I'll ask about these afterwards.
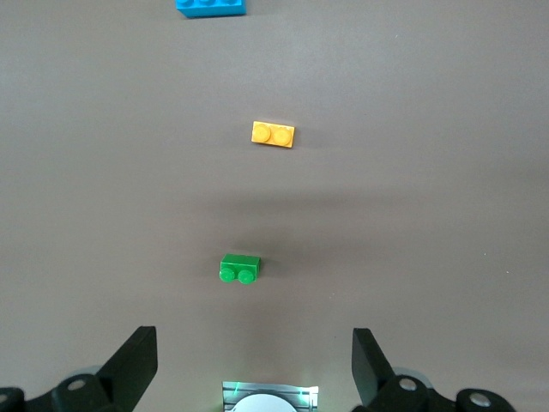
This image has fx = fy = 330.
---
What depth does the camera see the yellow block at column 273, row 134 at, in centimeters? 49.7 cm from the camera.
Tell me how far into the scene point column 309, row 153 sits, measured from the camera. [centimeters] The depth is 54.1 cm.
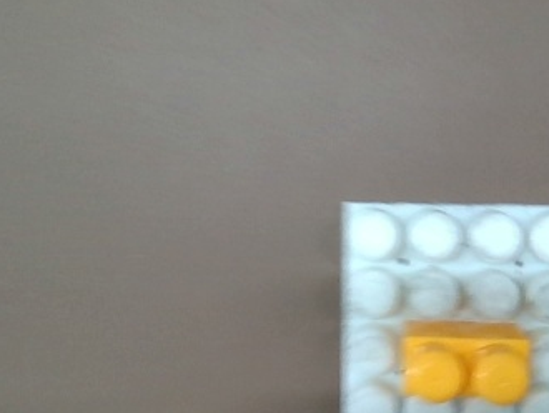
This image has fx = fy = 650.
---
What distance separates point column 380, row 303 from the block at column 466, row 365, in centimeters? Just about 5.8 cm.
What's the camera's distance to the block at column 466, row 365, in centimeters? 30.4 cm, roughly.
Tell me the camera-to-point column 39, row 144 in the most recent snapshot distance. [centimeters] That's 38.8 cm.
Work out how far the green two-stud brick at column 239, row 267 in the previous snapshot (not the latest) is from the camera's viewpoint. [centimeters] Roughly 56.3 cm.
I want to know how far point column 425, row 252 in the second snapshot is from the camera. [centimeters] About 33.7 cm.
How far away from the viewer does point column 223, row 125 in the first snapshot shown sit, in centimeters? Estimated at 54.0 cm.
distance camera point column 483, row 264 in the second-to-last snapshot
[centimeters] That's 56.6 cm.
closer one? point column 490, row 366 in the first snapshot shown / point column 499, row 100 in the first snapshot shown Point column 499, row 100 in the first snapshot shown, I think.
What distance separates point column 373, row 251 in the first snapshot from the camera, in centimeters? It's about 57.6 cm away.
